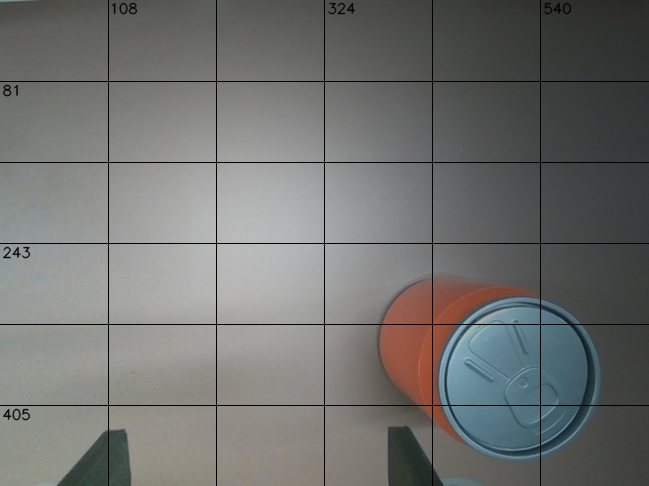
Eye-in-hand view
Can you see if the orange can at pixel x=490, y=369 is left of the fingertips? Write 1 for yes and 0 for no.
0
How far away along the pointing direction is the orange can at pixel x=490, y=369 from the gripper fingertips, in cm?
25.6 centimetres
